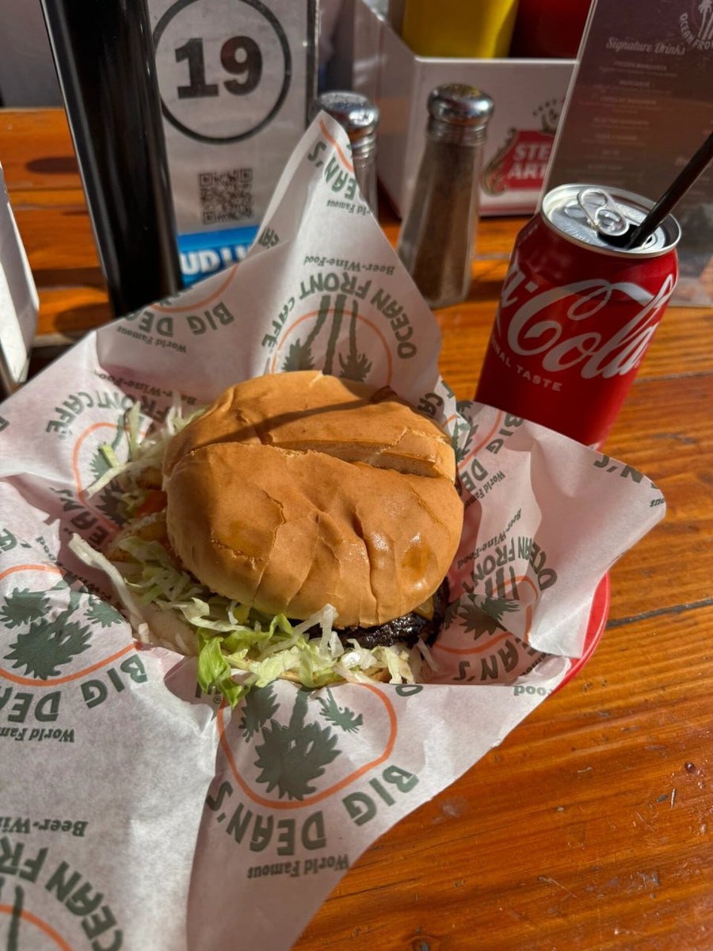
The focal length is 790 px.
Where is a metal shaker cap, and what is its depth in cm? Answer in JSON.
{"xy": [351, 115], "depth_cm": 41.5}
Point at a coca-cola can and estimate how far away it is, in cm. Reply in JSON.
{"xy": [578, 310], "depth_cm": 32.2}
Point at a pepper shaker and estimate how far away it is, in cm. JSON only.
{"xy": [446, 196], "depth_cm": 45.7}
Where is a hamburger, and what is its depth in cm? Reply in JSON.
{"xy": [290, 533], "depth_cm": 29.4}
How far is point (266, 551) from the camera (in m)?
0.290
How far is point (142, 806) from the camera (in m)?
0.245
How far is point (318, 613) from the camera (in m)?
0.293
